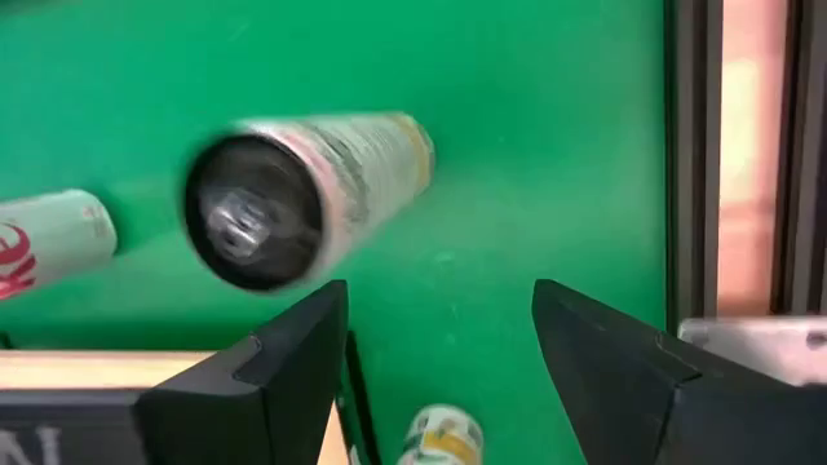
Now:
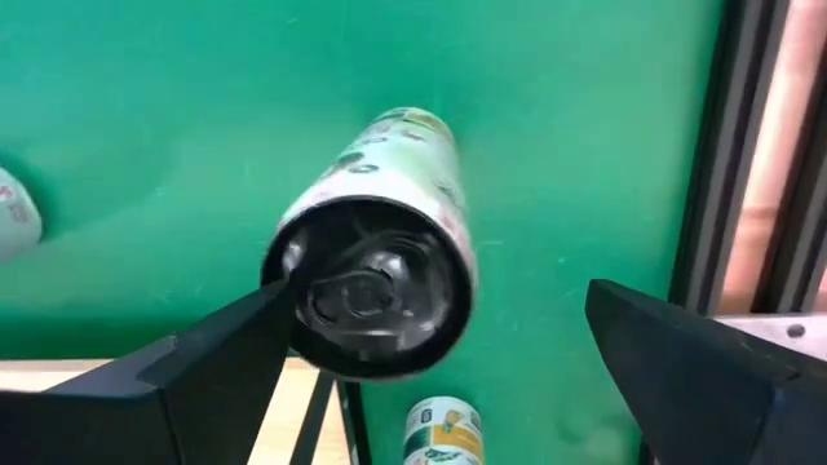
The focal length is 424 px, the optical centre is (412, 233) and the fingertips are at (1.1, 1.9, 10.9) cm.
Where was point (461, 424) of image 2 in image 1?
[455, 432]
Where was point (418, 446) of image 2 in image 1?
[411, 448]
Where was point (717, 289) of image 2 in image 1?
[711, 291]
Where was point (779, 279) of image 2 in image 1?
[788, 277]
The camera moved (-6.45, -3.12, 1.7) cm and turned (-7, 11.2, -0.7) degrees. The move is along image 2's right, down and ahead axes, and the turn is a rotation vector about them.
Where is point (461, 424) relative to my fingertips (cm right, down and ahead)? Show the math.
Match in image 1: (455, 432)
Lens distortion: small
Corrected for the turn = (455, 432) rotated by (7, -11.2, 0.7) degrees = (370, 372)
Disparity in x = 370 − 461 = -91 px
Pixels from centre = 370 − 412 = -42 px
Depth = (focal length × move right − pixels from centre × move ahead) / disparity = (424 × (-6.45) − (-42) × 1.7) / (-91) = (-2734.8 − (-71.4)) / (-91) = -2663.4 / (-91) = 29.3 cm
Right of the camera = (x − centre x) × depth / focal length = (461 − 412) × 29.3 / 424 = 3.4 cm
Down from the camera = (y − centre y) × depth / focal length = (424 − 233) × 29.3 / 424 = 13.2 cm
From the fingertips = (right, down, depth) − fingertips = (3.4, 13.2, 29.3) − (1.1, 1.9, 10.9) = (2.3, 11.3, 18.4) cm
Would the fingertips close on that exact spot? no
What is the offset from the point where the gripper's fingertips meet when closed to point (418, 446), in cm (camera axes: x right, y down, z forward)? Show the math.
Match in image 1: (411, 448)
Lens distortion: small
Corrected for the turn = (411, 448) rotated by (7, -11.2, 0.7) degrees = (327, 389)
Disparity in x = 327 − 418 = -91 px
Pixels from centre = 327 − 412 = -85 px
Depth = (focal length × move right − pixels from centre × move ahead) / disparity = (424 × (-6.45) − (-85) × 1.7) / (-91) = (-2734.8 − (-144.5)) / (-91) = -2590.3 / (-91) = 28.5 cm
Right of the camera = (x − centre x) × depth / focal length = (418 − 412) × 28.5 / 424 = 0.4 cm
Down from the camera = (y − centre y) × depth / focal length = (446 − 233) × 28.5 / 424 = 14.3 cm
From the fingertips = (right, down, depth) − fingertips = (0.4, 14.3, 28.5) − (1.1, 1.9, 10.9) = (-0.7, 12.4, 17.6) cm
Would the fingertips close on that exact spot? no
